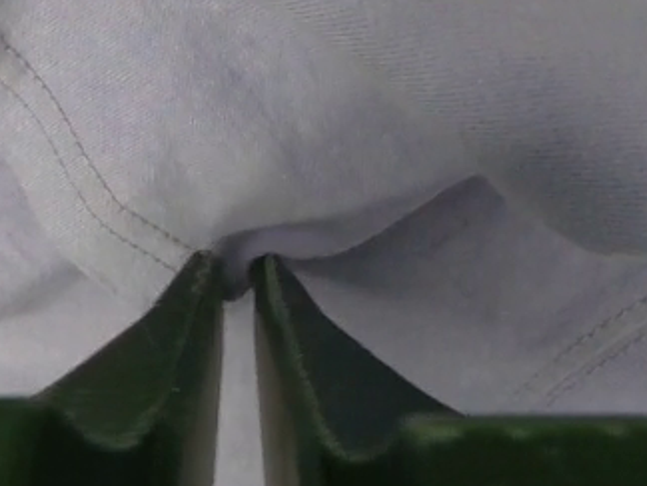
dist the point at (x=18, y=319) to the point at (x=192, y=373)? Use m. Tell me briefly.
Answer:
Straight-line distance, the point at (x=18, y=319) to the point at (x=192, y=373): 0.098m.
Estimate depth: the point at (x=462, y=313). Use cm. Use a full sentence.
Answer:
From the viewpoint of this photo, the point at (x=462, y=313) is 14.8cm away.
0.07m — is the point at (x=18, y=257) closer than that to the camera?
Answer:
No
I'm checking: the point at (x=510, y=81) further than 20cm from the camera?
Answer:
No
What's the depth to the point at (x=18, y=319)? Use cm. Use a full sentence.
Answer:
The point at (x=18, y=319) lies at roughly 17.6cm from the camera.
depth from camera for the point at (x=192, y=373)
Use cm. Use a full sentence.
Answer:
Seen from the camera, the point at (x=192, y=373) lies at a depth of 9.5cm.
